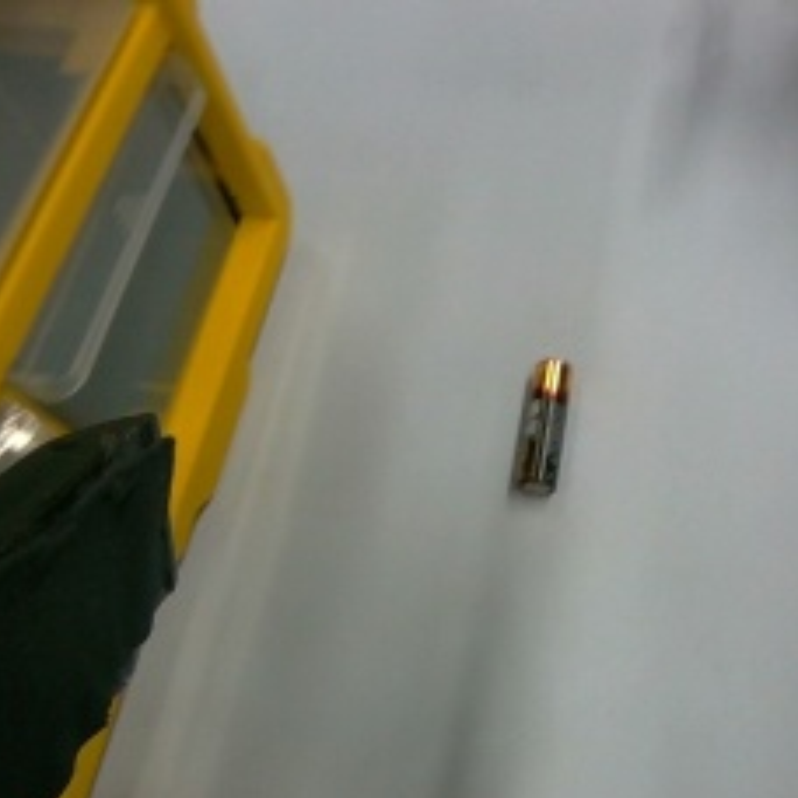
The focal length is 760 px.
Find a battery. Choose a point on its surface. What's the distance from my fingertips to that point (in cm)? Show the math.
Where the fingertips would meet: pixel (526, 471), depth ≈ 11.4 cm
Battery: pixel (547, 397), depth ≈ 27.7 cm
Ahead = object depth − fingertip depth = 27.7 − 11.4 = 16.3 cm
Right of the fingertips ≈ 2.2 cm
Down from the fingertips ≈ -1.6 cm
Straight-line distance = √(ahead² + right² + down²) = √(16.3² + 2.2² + (-1.6)²) = 16.5 cm
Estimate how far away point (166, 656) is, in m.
0.257
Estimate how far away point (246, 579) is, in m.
0.266
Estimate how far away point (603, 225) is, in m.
0.320
